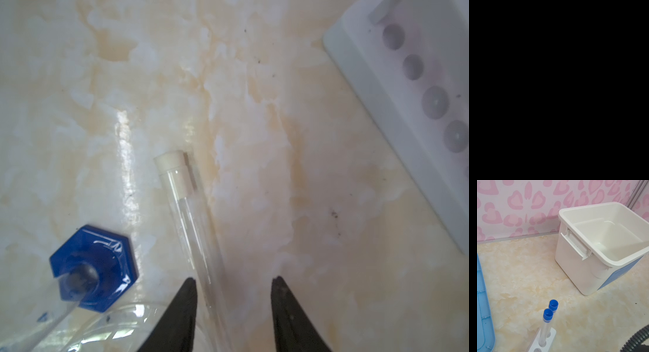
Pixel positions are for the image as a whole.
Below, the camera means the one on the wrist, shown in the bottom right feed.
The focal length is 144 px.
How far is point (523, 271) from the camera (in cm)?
48.9
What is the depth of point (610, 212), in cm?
58.7
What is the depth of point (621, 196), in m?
0.747
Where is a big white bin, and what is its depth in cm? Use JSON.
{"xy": [573, 274], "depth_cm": 47.5}
